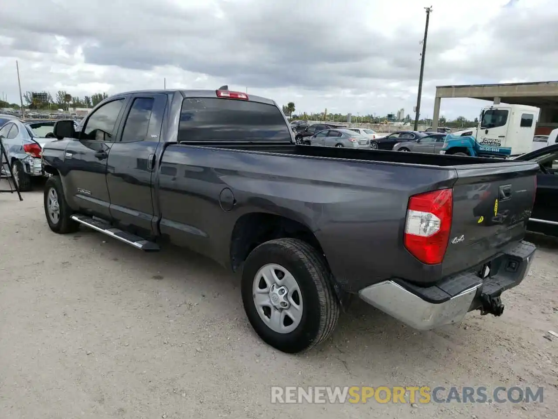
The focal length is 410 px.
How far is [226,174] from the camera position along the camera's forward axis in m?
3.23

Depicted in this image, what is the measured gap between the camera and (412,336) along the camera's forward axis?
337 cm

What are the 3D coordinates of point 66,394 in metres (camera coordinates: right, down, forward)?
(-1.32, 1.15, 2.55)

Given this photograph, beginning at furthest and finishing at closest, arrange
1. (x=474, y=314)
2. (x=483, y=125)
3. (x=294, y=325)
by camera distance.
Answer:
1. (x=483, y=125)
2. (x=474, y=314)
3. (x=294, y=325)

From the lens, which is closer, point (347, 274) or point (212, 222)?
point (347, 274)

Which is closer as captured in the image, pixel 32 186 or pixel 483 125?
pixel 32 186

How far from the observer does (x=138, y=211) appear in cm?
417

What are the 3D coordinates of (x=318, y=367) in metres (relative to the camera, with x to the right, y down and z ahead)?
(0.28, 1.12, 2.91)

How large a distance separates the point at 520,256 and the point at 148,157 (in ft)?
10.6

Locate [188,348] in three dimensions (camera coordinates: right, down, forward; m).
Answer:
(-0.68, 1.05, 3.10)

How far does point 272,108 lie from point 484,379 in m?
3.51

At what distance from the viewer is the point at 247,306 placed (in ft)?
10.6

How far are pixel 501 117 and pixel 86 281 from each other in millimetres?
17449

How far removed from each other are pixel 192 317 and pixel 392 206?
6.91 ft

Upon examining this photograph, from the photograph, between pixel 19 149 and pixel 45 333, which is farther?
pixel 19 149

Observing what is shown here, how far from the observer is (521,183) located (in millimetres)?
2939

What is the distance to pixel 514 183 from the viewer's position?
2.84m

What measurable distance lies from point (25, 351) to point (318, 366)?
2.12 meters

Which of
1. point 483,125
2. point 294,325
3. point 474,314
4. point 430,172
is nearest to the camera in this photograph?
point 430,172

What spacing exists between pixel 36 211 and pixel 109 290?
4.28 metres

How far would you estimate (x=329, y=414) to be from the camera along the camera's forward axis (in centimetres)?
246

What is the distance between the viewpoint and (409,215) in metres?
2.28

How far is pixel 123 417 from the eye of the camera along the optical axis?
238cm
